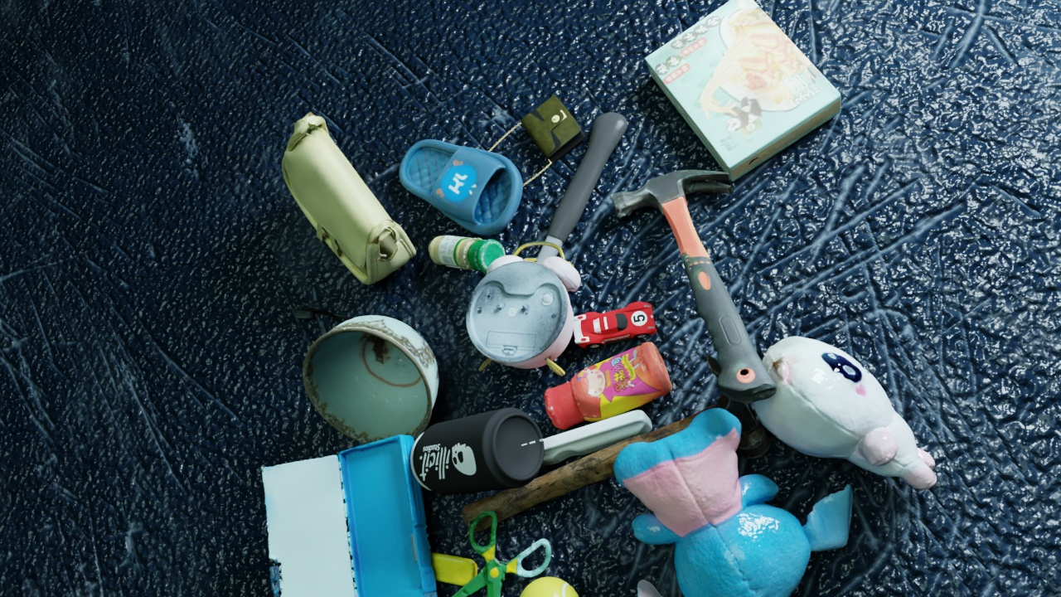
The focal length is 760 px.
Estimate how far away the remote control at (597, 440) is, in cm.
81.0
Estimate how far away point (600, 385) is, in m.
0.796
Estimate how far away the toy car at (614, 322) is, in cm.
85.8
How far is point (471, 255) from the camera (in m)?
0.912
